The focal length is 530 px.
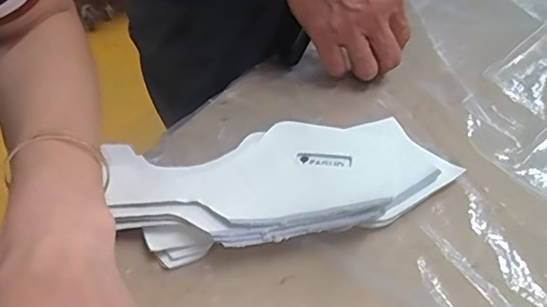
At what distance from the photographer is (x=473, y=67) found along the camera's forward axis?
19.52 inches

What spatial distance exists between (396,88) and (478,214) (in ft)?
0.54

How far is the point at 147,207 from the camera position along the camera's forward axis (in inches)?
12.46

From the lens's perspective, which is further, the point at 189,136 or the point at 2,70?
the point at 189,136

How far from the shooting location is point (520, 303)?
0.28m

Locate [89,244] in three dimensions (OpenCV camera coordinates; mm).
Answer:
(-78, 38, 226)

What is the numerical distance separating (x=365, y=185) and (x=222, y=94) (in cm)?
17.8

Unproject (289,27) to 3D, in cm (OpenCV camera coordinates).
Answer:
(1.5, -11.7, 49.6)

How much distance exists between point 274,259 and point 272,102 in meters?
0.18

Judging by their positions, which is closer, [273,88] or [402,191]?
[402,191]

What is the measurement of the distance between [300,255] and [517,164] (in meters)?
0.18

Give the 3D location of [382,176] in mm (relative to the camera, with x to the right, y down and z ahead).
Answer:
(69, 15, 337)

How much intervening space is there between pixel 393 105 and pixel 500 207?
0.14 metres

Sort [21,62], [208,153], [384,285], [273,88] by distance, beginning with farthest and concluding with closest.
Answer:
1. [273,88]
2. [208,153]
3. [21,62]
4. [384,285]

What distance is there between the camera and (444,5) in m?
0.60

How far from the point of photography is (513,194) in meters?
0.33

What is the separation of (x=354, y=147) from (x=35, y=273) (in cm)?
21.6

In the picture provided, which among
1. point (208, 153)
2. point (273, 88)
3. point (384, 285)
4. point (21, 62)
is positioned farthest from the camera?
point (273, 88)

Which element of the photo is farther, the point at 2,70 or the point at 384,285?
the point at 2,70

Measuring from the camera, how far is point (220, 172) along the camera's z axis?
35.4 centimetres

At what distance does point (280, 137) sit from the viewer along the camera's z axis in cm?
35.2

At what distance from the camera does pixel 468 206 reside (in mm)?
337

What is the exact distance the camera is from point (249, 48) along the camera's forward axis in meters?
0.49
